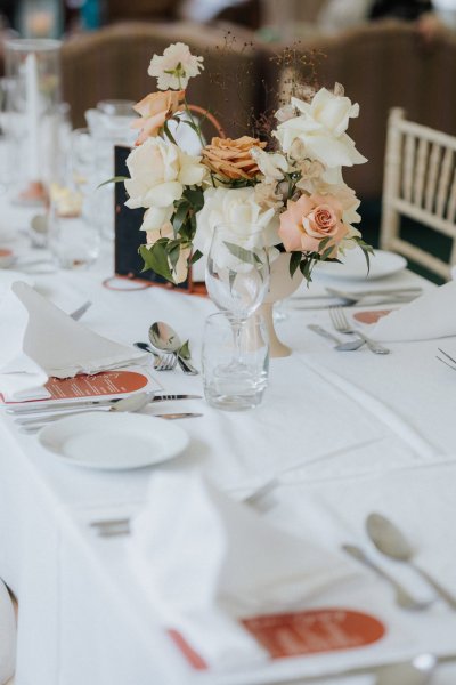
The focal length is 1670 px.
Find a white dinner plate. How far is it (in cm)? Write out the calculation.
Location: (113, 440)
Endpoints: (39, 438), (187, 441)
Size in pixels = √((187 − 39)² + (441 − 438)²) = 148 px
True size ≈ 16.4 cm
Distance = focal length × true size ÷ size in pixels = 1670 × 16.4 ÷ 148 = 185.1 cm
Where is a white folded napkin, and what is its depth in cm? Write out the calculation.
Location: (221, 567)
Endpoints: (135, 517), (296, 609)
Size in pixels = √((296 − 135)² + (609 − 517)²) = 185 px
True size ≈ 17.2 cm
Distance = focal length × true size ÷ size in pixels = 1670 × 17.2 ÷ 185 = 155.3 cm
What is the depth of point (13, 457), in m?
1.862
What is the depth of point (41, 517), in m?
1.767
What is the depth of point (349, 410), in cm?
199.8
